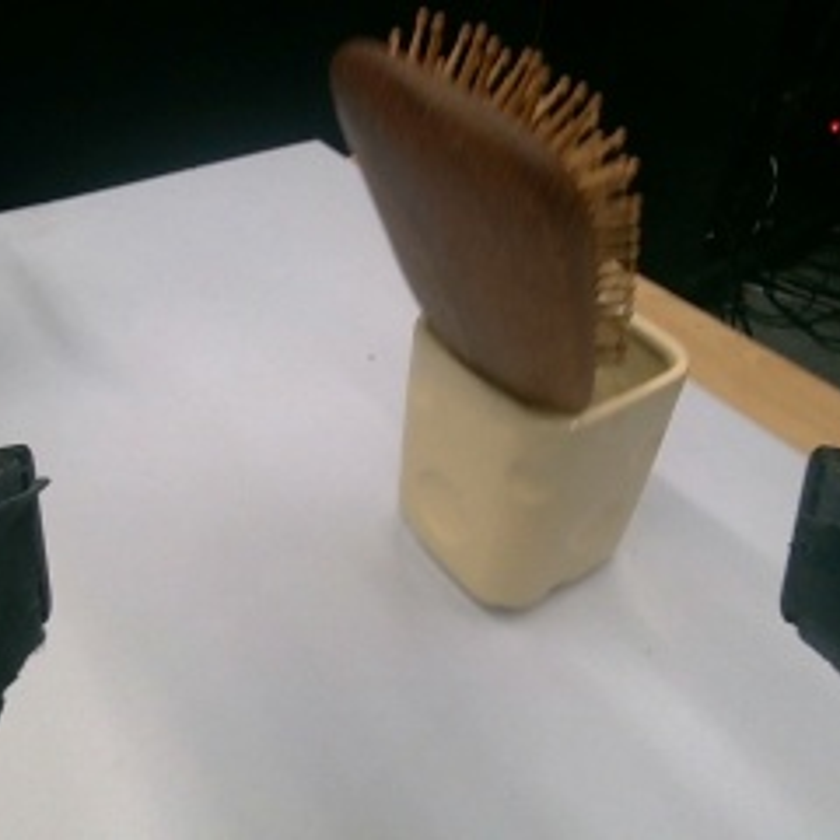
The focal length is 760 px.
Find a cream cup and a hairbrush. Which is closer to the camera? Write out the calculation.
Cream cup: at (537, 474), depth ≈ 26.1 cm
Hairbrush: at (495, 218), depth ≈ 17.4 cm
Compare the depths: 17.4 < 26.1
Answer: hairbrush
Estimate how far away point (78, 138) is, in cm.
107.4
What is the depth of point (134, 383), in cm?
43.1
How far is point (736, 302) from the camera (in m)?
1.69
